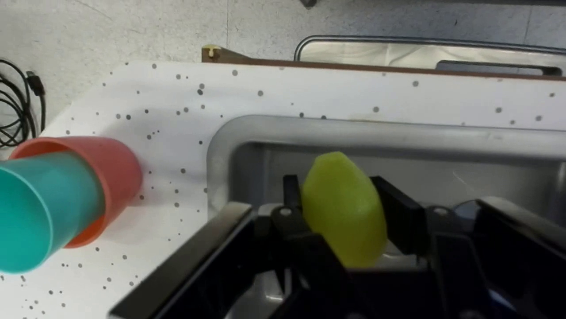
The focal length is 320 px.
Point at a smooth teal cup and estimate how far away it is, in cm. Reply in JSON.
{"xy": [51, 195], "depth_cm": 13.7}
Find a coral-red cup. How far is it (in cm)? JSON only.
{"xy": [108, 156], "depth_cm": 17.1}
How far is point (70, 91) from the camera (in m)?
0.792
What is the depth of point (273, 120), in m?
0.178
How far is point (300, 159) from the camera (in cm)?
23.8
